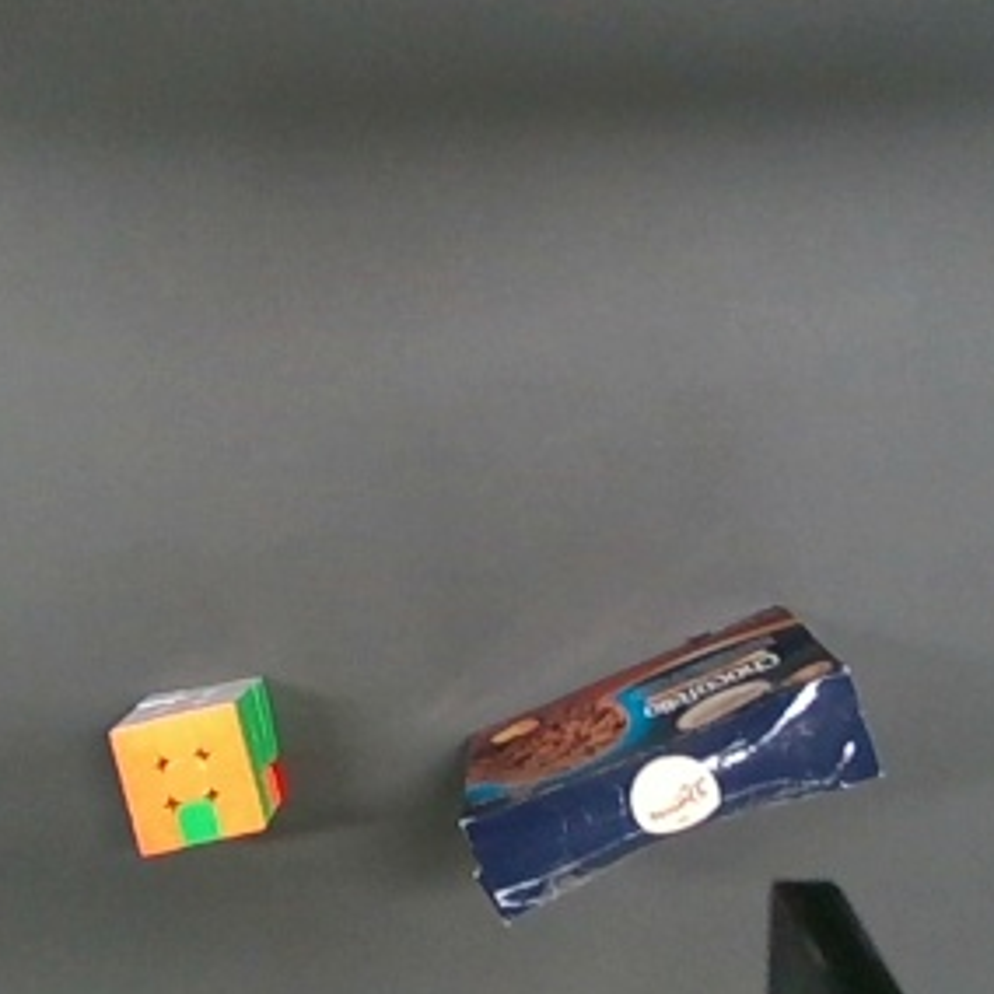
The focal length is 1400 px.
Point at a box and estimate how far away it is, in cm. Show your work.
Position in the image: (743, 719)
Endpoints: (467, 830), (852, 681)
Size in the image = √((852 - 467)² + (830 - 681)²) = 413 px
Real size ≈ 15.6 cm
Distance = focal length × real size / size in the image = 1400 × 15.6 / 413 = 52.9 cm
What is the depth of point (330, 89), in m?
0.623
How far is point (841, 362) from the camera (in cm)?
62.5
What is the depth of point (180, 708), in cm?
59.4
